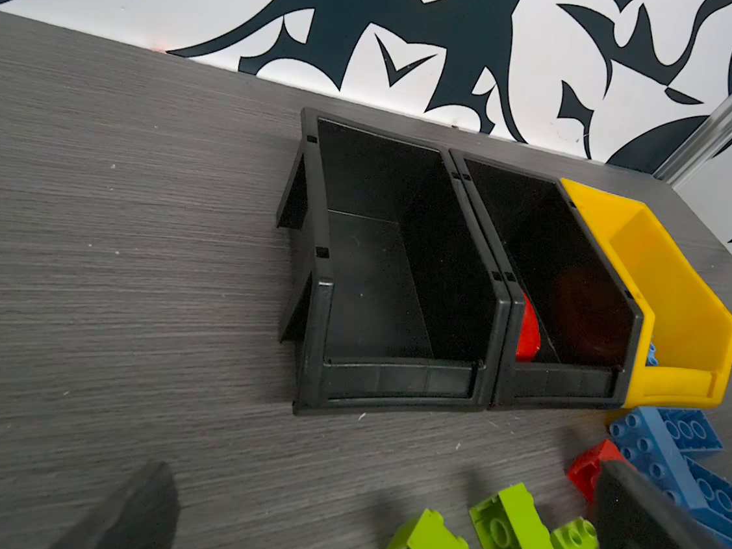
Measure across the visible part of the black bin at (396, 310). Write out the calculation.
Physical size ≈ 19.0 cm
Opposite edges: (390, 135), (398, 408)
Size in pixels = √((398 - 390)² + (408 - 135)²) = 273 px
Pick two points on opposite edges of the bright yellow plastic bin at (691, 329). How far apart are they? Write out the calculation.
Physical size ≈ 18.9 cm
Opposite edges: (635, 200), (693, 407)
Size in pixels = √((693 - 635)² + (407 - 200)²) = 215 px
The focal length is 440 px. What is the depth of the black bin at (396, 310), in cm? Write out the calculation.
Distance from the camera = focal length · physical size / size in pixels = 440 · 19.0 / 273 = 30.6 cm
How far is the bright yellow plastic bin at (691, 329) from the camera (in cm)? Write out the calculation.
Distance from the camera = focal length · physical size / size in pixels = 440 · 18.9 / 215 = 38.7 cm
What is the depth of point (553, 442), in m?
0.31
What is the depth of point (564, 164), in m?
0.68
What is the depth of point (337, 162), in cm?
34.4
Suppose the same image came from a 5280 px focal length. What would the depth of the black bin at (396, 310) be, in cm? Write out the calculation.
Distance from the camera = focal length · physical size / size in pixels = 5280 · 19.0 / 273 = 367.5 cm
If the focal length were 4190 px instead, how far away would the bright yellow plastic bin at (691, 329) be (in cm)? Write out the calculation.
Distance from the camera = focal length · physical size / size in pixels = 4190 · 18.9 / 215 = 368.3 cm
